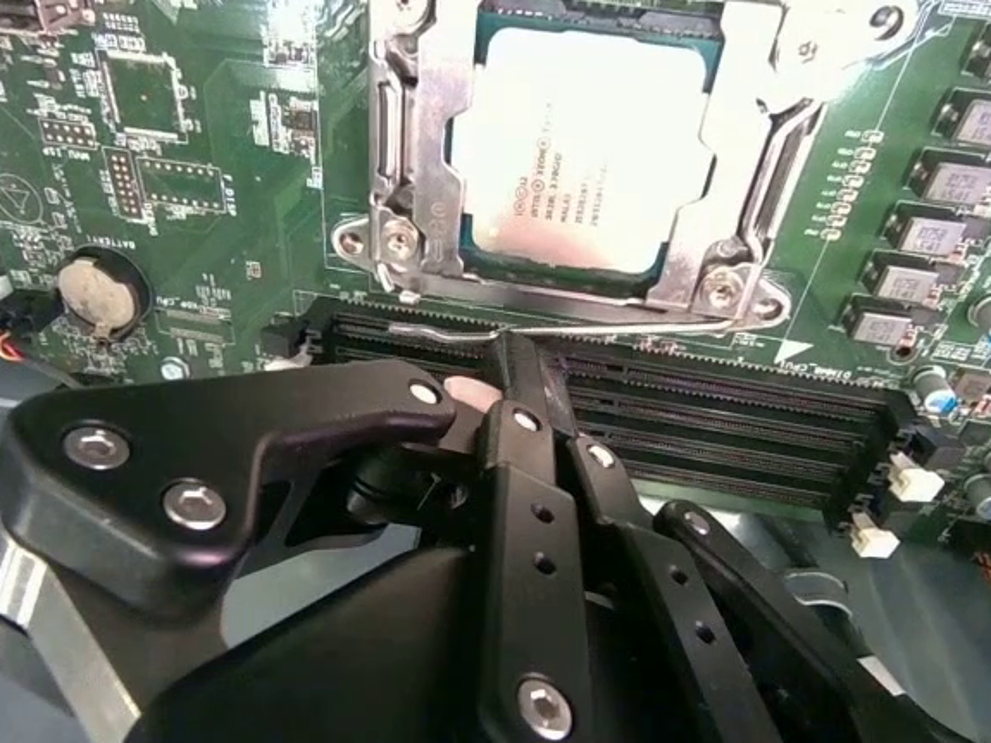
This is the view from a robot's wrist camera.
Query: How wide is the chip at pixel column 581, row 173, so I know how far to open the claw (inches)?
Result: That'd be about 1.9 in.
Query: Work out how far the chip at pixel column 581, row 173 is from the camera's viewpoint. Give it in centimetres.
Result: Estimated at 13.2 cm.
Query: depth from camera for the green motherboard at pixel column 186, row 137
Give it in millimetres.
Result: Its depth is about 150 mm.
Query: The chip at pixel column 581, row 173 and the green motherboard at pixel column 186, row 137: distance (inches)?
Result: It's about 3.4 in.
